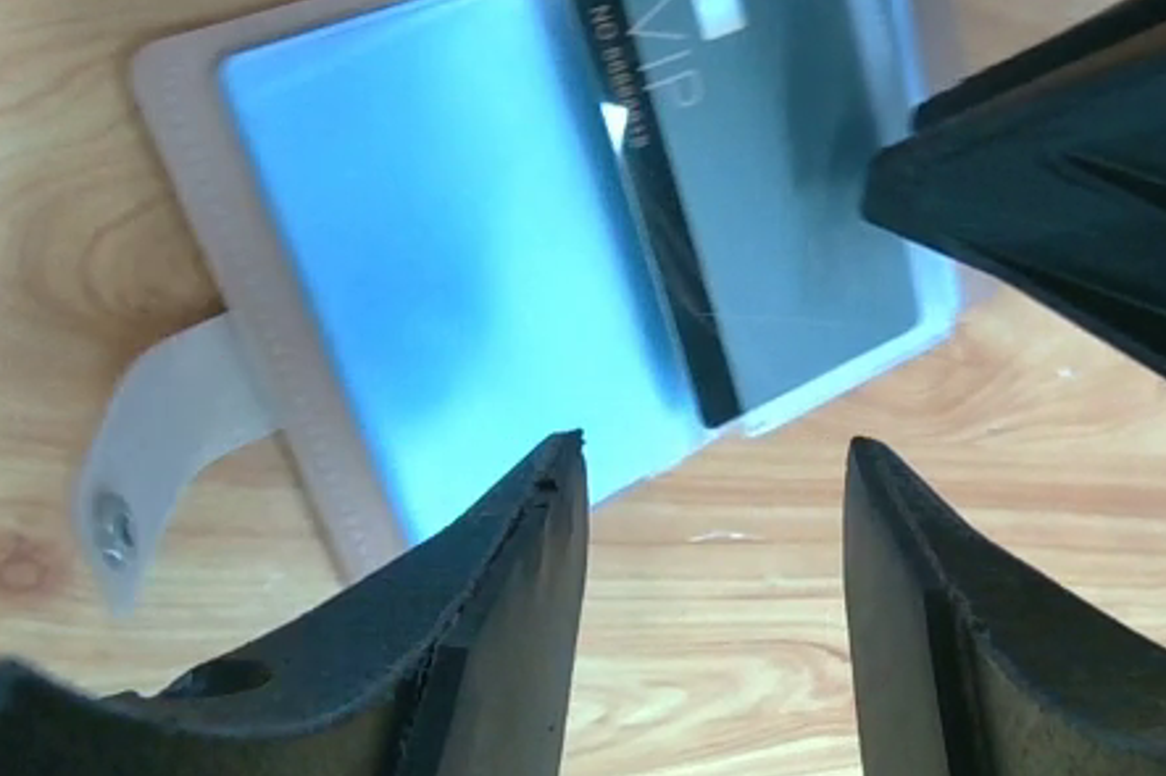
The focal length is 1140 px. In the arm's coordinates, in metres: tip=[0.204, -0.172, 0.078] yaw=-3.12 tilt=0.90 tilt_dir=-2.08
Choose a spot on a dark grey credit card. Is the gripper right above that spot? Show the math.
Dark grey credit card: pixel (722, 38)
Where the gripper would land: (527, 377)
Gap right in the picture ≈ 0.033 m
Gap up in the picture ≈ 0.059 m
Picture right, in the arm's axes = (cos(yaw), sin(yaw)) = (cos(-3.12), sin(-3.12)) = (-1.000, -0.022)
Picture up, in the arm's axes = (-sin(yaw), cos(yaw)) = (0.022, -1.000)
Move = gap right × picture right + gap up × picture up = 0.033 × (-1.000, -0.022) + 0.059 × (0.022, -1.000) = (-0.032, -0.060) m
Goal = tip + move = (0.204, -0.172) + (-0.032, -0.060) = (0.172, -0.232) m
Distance to move = √((-0.032)² + (-0.060)²) = 0.068 m
Lined up (within 0.02 m)? 0.068 ≥ 0.02, so no
